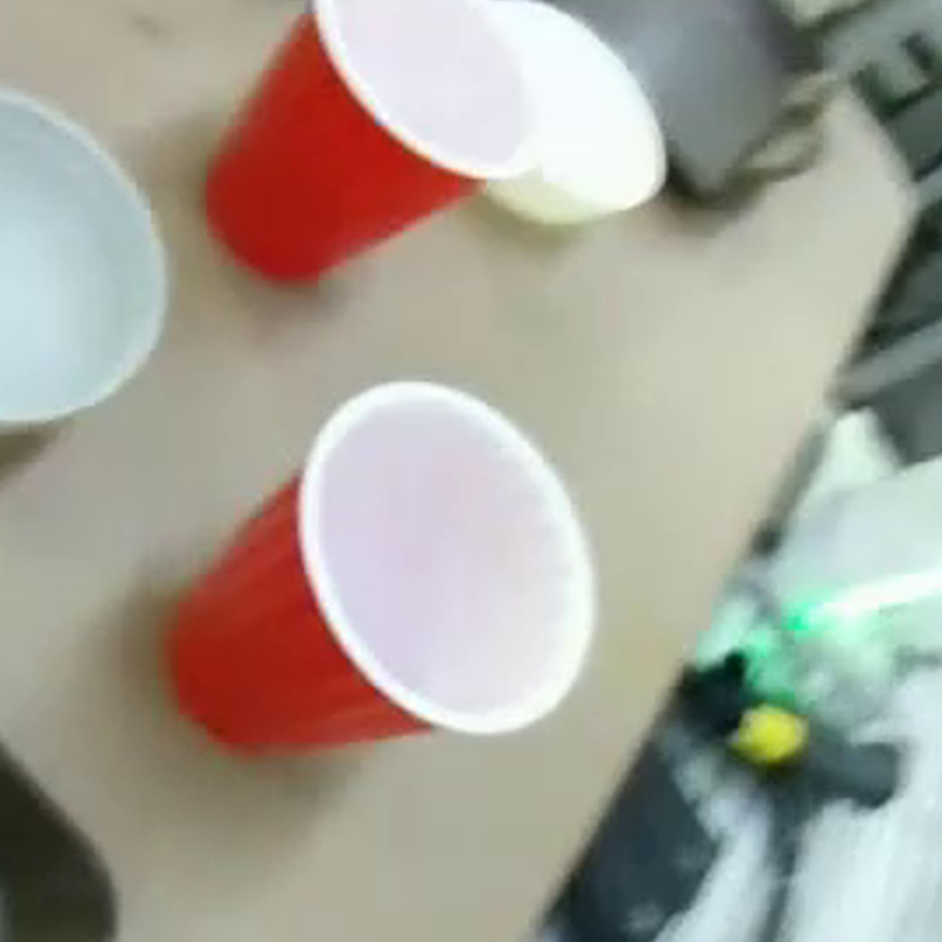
**Roughly how long would you say the red cup at <386, 106> is? Answer in metres. Leave out the unit.**
0.118

**In this picture, how far from the camera is the red cup at <386, 106>? Answer in metres. Leave out the unit.**
0.394

